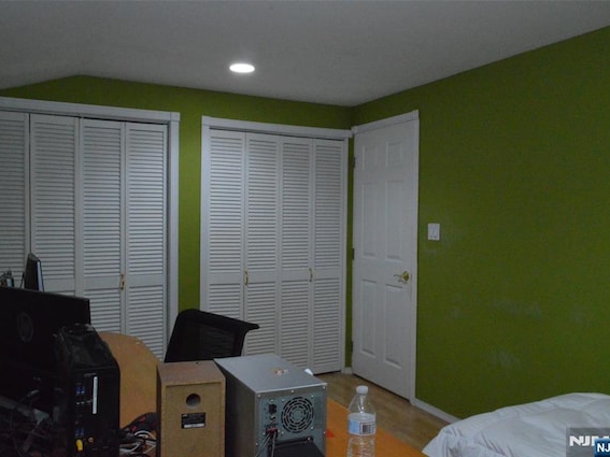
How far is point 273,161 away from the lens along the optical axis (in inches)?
178

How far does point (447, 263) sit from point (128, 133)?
8.60 feet

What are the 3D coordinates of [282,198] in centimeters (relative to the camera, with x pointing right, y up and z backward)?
(-20, 27, -457)

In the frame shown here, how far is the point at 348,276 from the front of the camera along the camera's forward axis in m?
4.90

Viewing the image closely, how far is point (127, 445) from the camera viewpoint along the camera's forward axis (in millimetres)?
1527

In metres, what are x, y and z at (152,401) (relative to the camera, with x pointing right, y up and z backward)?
(-0.61, -0.69, -2.02)

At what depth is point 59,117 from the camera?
371 centimetres

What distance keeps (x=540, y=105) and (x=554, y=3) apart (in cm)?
79

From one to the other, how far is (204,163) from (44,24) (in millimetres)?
1834

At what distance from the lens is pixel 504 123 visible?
3.37 metres

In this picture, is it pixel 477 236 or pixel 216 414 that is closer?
pixel 216 414

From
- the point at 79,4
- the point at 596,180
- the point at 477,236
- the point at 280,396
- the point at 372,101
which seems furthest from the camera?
the point at 372,101

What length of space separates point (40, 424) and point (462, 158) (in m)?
3.12

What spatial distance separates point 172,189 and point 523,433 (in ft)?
9.76

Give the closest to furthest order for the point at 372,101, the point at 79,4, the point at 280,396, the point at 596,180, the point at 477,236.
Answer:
the point at 280,396 < the point at 79,4 < the point at 596,180 < the point at 477,236 < the point at 372,101

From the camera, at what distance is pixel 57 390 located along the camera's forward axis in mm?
1317

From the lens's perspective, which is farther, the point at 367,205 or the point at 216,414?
the point at 367,205

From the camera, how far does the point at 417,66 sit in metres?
3.51

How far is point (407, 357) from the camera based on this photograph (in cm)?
419

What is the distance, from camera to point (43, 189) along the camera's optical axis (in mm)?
3658

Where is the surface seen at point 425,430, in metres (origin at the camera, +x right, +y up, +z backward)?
(0.85, -1.42, -3.62)

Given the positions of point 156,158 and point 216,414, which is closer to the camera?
point 216,414

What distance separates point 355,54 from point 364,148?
154 cm
